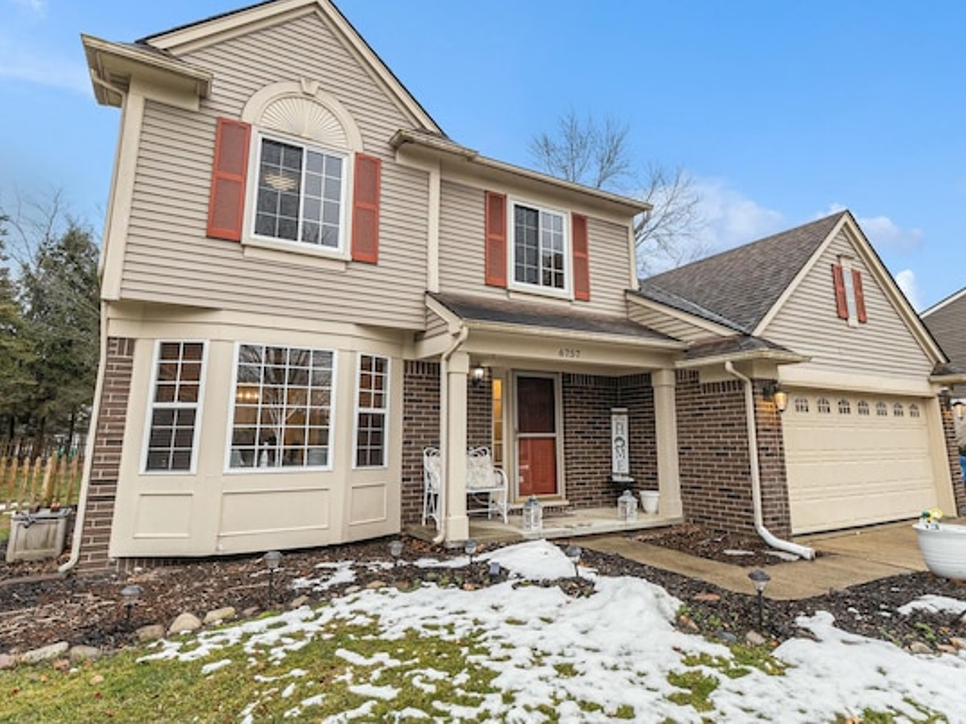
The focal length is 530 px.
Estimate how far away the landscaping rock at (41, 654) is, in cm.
372.7
